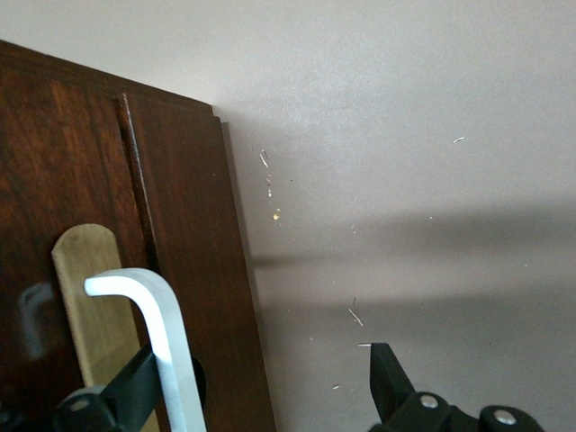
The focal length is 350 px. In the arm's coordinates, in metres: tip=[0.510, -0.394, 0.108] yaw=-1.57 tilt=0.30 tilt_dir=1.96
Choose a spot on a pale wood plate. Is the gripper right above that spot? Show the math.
Pale wood plate: at (81, 306)
Where the gripper would land: (317, 271)
Gap right in the picture ≈ -0.061 m
Gap up in the picture ≈ 0.035 m (as if seen from straight overhead; perspective puts the point's pixel below the landing spot)
Picture right, in the arm's axes = (cos(yaw), sin(yaw)) = (cos(-1.57), sin(-1.57)) = (0.001, -1.000)
Picture up, in the arm's axes = (-sin(yaw), cos(yaw)) = (1.000, 0.001)
Move = gap right × picture right + gap up × picture up = -0.061 × (0.001, -1.000) + 0.035 × (1.000, 0.001) = (0.035, 0.061) m
Target = tip + move = (0.510, -0.394) + (0.035, 0.061) = (0.545, -0.333) m
Length of the move = √(0.035² + 0.061²) = 0.070 m
Lined up (within 0.02 m)? 0.070 ≥ 0.02, so no
